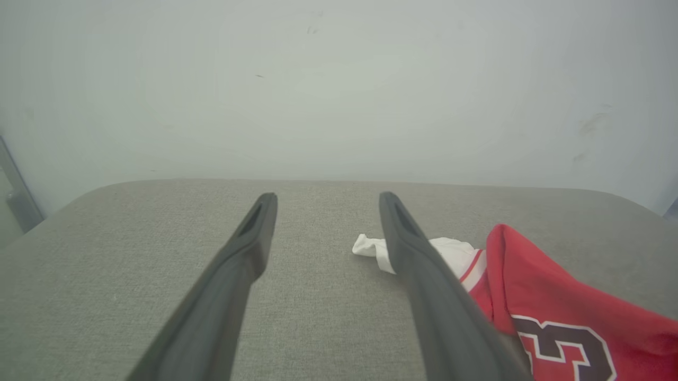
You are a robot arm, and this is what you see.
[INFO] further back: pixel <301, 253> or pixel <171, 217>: pixel <171, 217>
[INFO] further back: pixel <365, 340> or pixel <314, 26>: pixel <314, 26>
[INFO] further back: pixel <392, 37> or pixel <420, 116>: pixel <420, 116>
